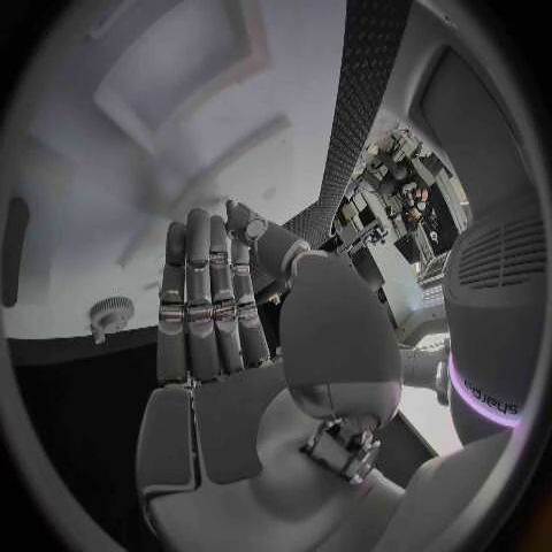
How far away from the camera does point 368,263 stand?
1266 mm

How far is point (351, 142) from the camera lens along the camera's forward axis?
158mm

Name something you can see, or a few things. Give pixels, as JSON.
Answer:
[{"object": "white board", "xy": [69, 206]}, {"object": "gear", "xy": [112, 313]}]

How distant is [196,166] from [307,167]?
12.2 cm

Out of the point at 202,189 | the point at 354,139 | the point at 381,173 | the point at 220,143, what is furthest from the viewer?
the point at 381,173

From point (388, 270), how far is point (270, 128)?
146.46 inches

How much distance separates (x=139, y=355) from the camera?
0.562 meters

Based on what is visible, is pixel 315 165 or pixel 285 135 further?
pixel 315 165

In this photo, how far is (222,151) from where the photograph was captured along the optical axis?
0.090 metres

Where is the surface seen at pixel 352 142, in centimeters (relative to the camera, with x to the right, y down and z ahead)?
(10.7, -14.1, 15.9)

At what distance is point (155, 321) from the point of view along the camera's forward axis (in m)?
0.257

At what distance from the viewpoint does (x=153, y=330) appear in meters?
0.302

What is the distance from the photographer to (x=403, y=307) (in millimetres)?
2760

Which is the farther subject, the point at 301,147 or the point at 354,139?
the point at 354,139

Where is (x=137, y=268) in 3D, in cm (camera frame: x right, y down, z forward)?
(-13.6, -0.5, 12.1)

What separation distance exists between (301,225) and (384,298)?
3771mm

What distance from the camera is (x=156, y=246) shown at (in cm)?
12.1

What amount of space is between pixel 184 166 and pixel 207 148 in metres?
0.018
